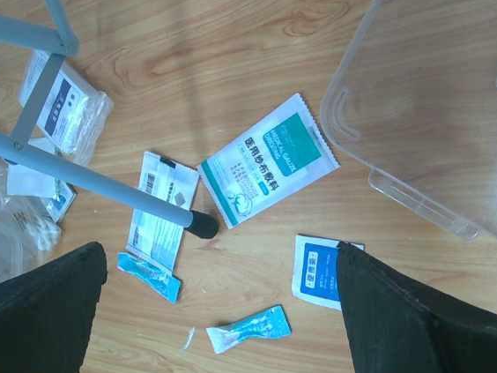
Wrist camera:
Input: The white packet at x=278, y=157 within 33 cm of the fingers' ends? Answer yes or no.
Output: yes
Input: How far do the arm's fingertips sit from the teal packet at x=267, y=326? I need it in cm.
Output: 17.7 cm
